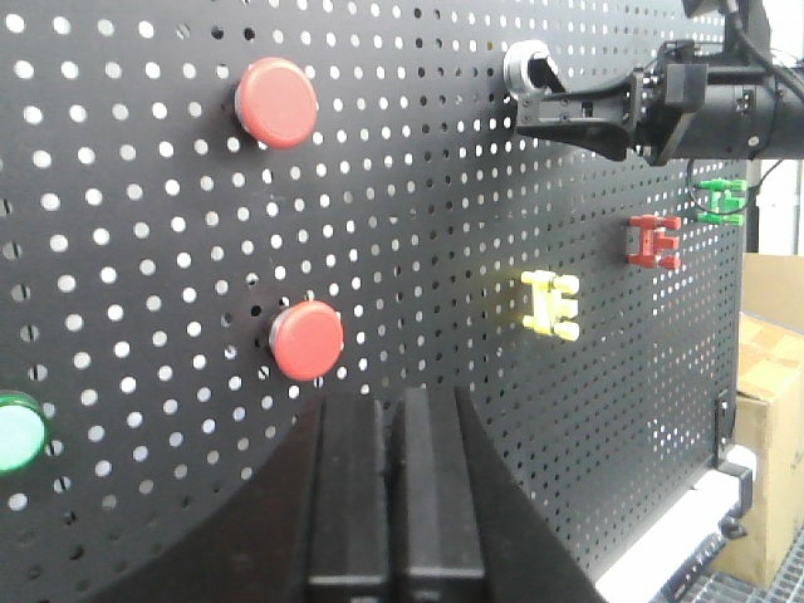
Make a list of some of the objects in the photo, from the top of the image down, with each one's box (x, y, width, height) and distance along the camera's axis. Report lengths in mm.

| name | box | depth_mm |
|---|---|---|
| black pegboard | [0, 0, 741, 603] | 276 |
| red round knob | [235, 58, 83, 91] | 270 |
| green plastic part | [696, 178, 51, 48] | 614 |
| red plastic part | [628, 215, 54, 55] | 523 |
| red round knob | [660, 216, 22, 14] | 510 |
| red round knob | [658, 255, 24, 15] | 516 |
| yellow plastic part | [521, 270, 59, 72] | 417 |
| red round knob | [269, 302, 75, 79] | 295 |

